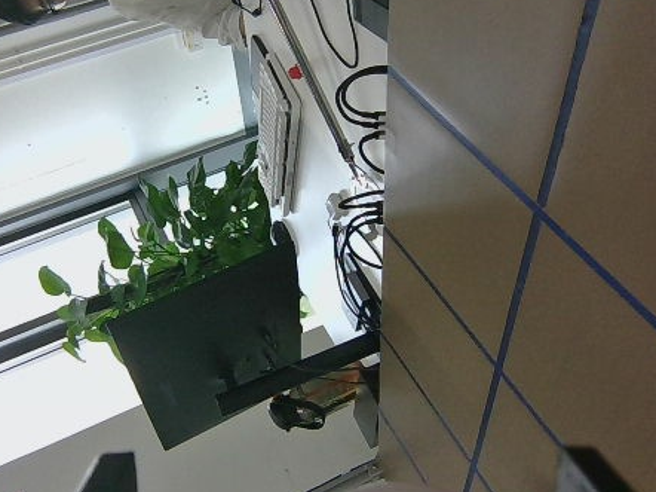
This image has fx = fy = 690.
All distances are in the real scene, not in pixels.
Q1. need distance pixel 549,425 to pixel 628,109
Reply in plain English.
A1. It comes to 37.0cm.

Q2. need distance pixel 321,149 to pixel 397,353
Reply in plain English.
A2. It comes to 40.0cm.

Q3. need distance pixel 389,353 to pixel 457,382
Reply in plain English.
A3. It comes to 21.7cm.

Q4. What is the distance between the camera and pixel 397,353? Reply in plain English.
A4. 105.9cm or so.

Q5. Along the viewing direction, how far away is pixel 557,413? Reply in plain English.
A5. It's roughly 67.9cm from the lens.

Q6. By what amount is pixel 321,149 deeper than pixel 628,109? Reply in plain English.
A6. Around 80.0cm deeper.

Q7. I'd like the distance from the camera to pixel 389,353. Reply in plain English.
A7. Pixel 389,353 sits about 108.3cm away.

